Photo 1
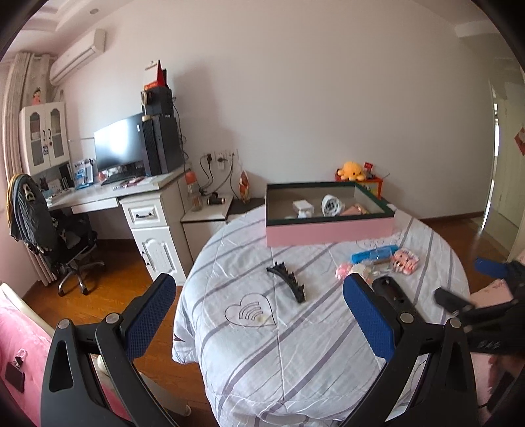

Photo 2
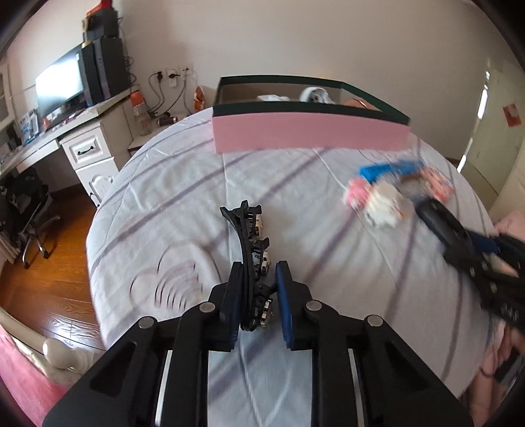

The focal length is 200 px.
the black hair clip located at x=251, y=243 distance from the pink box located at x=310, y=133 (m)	0.16
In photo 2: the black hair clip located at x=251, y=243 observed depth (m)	0.13
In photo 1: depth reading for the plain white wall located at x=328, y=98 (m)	1.24
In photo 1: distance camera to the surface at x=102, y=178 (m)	1.43
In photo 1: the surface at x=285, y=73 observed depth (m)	1.17
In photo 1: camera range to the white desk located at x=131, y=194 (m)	1.00
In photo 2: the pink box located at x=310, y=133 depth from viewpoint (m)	0.22
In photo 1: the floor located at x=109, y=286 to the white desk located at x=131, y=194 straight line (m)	0.87
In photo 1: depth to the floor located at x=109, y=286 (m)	1.23
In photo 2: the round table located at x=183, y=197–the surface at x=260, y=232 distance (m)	0.08
